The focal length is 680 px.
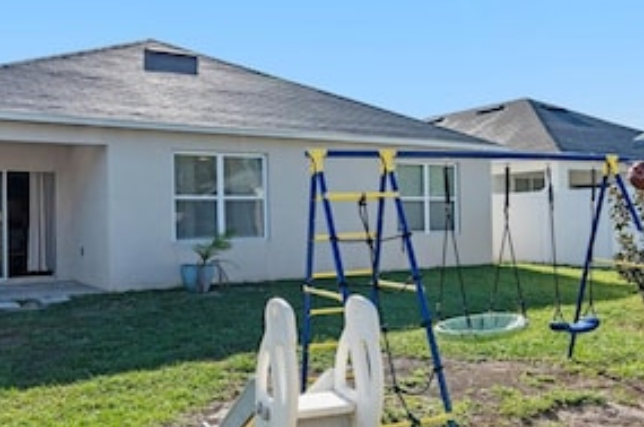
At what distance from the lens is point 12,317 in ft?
28.9

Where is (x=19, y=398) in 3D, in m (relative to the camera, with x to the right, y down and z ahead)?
(-2.33, 1.43, 5.32)

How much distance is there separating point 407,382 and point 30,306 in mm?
6191

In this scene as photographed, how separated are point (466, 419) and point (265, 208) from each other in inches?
305

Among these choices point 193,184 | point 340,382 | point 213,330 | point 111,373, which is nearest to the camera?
point 340,382

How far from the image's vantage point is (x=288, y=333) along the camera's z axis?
3118mm

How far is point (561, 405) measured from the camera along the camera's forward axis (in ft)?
16.4

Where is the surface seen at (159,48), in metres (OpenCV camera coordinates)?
(-3.42, -3.47, 14.46)

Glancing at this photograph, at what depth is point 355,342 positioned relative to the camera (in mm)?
3242

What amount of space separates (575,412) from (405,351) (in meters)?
2.24

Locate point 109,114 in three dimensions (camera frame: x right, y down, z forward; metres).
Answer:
(-3.25, -1.52, 10.52)

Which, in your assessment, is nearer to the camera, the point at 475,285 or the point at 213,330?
the point at 213,330

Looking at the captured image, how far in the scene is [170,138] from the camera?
1118 cm

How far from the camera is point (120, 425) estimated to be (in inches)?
182

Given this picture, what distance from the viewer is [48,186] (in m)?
12.9

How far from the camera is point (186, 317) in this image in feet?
28.5

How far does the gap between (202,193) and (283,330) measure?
8720 mm

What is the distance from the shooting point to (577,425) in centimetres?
457

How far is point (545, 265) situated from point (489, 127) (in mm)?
5751

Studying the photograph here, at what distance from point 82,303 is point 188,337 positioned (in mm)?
2929

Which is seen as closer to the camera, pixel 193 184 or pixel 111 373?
pixel 111 373

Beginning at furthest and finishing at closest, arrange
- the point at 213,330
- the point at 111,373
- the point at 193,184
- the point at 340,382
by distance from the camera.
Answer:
1. the point at 193,184
2. the point at 213,330
3. the point at 111,373
4. the point at 340,382
